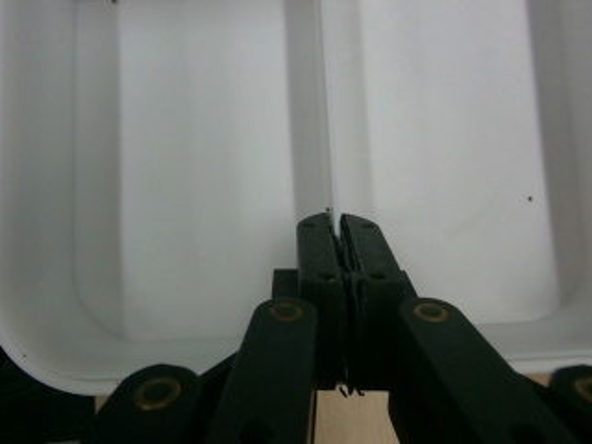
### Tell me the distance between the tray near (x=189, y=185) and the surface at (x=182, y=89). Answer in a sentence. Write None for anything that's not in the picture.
Between the tray near (x=189, y=185) and the surface at (x=182, y=89), the distance is 52 mm.

